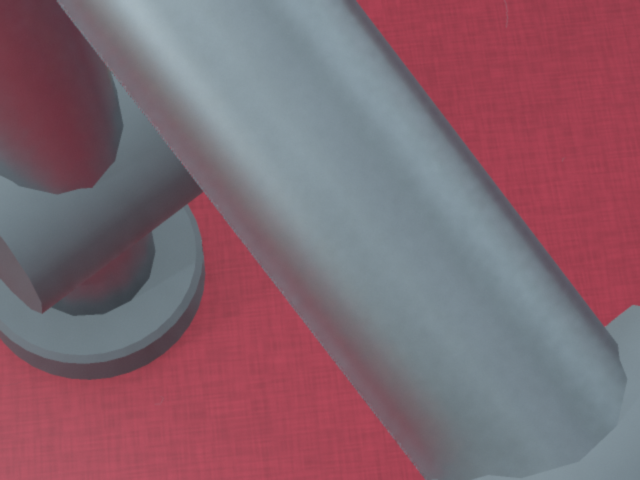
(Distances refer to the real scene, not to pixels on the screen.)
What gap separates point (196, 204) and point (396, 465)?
221 mm

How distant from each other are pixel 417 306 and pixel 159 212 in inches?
15.84

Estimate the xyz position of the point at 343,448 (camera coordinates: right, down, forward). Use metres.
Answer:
(0.014, 0.129, 1.016)

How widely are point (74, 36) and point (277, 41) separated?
289 millimetres

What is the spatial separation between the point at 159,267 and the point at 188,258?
1.9 centimetres

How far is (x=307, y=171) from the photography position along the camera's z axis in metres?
0.54

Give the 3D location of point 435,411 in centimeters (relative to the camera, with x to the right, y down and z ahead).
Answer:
(3.9, 5.8, 55.4)

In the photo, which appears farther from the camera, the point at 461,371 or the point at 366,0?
the point at 366,0

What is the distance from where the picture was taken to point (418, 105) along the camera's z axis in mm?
562

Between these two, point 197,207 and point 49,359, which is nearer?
point 49,359

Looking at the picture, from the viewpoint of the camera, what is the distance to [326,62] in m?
0.55

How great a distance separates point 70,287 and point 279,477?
186 mm

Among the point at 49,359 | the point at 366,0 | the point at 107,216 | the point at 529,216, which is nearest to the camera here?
the point at 107,216

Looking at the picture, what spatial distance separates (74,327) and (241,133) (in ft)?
1.61

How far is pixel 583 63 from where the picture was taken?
114.1cm

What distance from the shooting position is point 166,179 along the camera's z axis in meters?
0.92

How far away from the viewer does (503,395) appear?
54.7 cm

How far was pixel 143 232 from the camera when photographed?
0.94 m

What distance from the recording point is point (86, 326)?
101.3 centimetres

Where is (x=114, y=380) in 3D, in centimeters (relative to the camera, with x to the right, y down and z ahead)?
(-12.9, 8.8, 103.5)

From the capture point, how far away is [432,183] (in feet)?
1.80

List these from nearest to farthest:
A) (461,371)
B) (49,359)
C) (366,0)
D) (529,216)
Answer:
(461,371)
(49,359)
(529,216)
(366,0)

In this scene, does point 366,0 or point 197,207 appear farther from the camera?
point 366,0
